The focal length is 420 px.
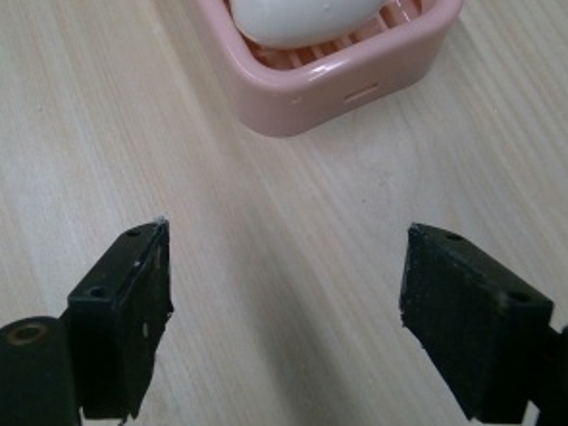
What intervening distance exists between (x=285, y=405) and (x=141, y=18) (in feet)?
0.538

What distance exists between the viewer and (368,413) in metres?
0.146

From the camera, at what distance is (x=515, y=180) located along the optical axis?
0.165m

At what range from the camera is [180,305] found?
0.149 meters

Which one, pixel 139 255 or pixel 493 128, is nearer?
pixel 139 255

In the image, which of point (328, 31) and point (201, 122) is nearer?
point (328, 31)

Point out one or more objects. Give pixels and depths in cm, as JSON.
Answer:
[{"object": "white soap", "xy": [310, 12], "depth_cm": 13.0}, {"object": "dish", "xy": [339, 79], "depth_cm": 14.1}]

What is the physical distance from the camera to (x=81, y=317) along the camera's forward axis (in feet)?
0.209

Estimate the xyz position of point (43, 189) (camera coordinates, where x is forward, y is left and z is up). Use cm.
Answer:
(15.6, 9.5, 0.9)

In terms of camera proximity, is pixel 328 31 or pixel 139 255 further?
pixel 328 31

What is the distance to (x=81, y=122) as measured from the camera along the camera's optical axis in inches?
6.40

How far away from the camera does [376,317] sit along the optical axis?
0.153m

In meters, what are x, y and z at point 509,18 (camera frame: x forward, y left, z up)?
(0.180, -0.091, 0.079)

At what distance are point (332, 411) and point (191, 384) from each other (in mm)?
50

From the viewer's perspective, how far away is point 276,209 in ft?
0.518

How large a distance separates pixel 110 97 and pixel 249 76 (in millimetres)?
67

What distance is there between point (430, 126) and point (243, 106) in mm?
73

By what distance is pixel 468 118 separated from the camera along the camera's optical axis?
0.170 metres
